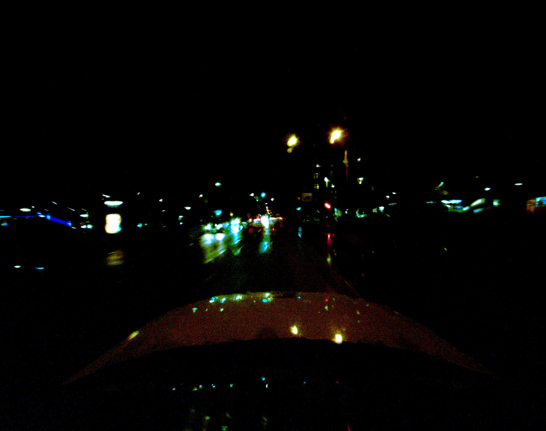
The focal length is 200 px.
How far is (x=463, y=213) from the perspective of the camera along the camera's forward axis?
34.2 m

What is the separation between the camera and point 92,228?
3672 cm

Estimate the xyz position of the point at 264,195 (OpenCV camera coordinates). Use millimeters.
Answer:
(-2369, -3500, 38231)

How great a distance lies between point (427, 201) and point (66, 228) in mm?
74422

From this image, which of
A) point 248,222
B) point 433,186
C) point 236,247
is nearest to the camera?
point 236,247

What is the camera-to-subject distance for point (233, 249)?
9166 mm

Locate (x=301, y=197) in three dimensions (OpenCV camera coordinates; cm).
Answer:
(360, -243, 2944)

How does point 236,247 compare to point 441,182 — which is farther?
point 441,182

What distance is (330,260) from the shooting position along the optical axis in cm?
655

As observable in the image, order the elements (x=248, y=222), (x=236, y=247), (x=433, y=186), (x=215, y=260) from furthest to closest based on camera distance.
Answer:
(x=433, y=186) > (x=248, y=222) > (x=236, y=247) > (x=215, y=260)

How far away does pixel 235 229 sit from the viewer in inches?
1074

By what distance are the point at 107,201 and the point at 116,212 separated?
4071 millimetres

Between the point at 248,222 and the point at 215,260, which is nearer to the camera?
the point at 215,260

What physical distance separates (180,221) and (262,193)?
1670cm

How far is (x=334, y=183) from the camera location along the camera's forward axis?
2503 inches

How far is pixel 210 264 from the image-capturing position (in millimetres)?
6511

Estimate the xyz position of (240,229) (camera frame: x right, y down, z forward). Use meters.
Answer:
(-4.85, 1.99, 27.44)

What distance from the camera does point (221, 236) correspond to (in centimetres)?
2324

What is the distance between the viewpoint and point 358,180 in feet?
200

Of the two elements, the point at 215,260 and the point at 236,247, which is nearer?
the point at 215,260

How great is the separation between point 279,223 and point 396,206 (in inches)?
1936

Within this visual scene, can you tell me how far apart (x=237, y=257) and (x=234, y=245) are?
3.25 meters

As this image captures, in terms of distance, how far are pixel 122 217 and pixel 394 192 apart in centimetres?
6481
